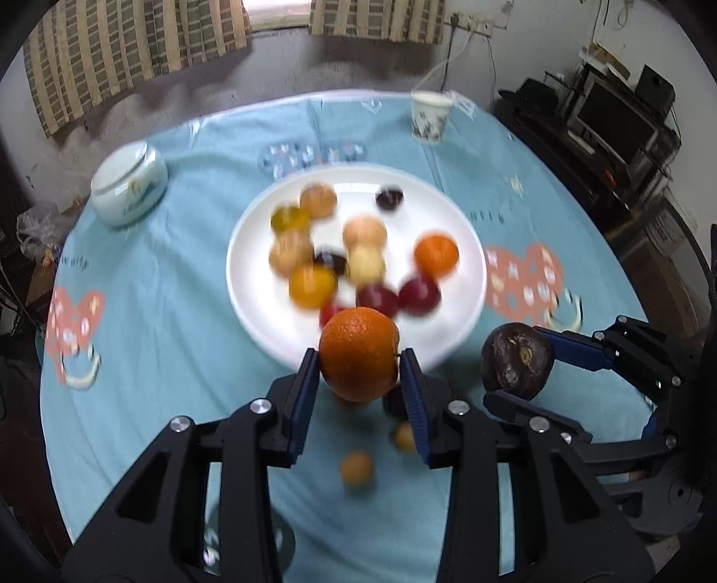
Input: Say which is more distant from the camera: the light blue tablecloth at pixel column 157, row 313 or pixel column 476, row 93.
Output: Pixel column 476, row 93 is further away.
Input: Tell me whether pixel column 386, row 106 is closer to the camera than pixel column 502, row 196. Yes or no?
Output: No
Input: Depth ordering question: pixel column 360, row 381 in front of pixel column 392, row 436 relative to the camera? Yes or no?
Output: Yes
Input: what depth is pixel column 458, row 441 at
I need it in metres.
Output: Approximately 0.066 meters.
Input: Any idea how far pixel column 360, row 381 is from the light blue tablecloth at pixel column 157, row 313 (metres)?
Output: Looks like 0.248 meters.
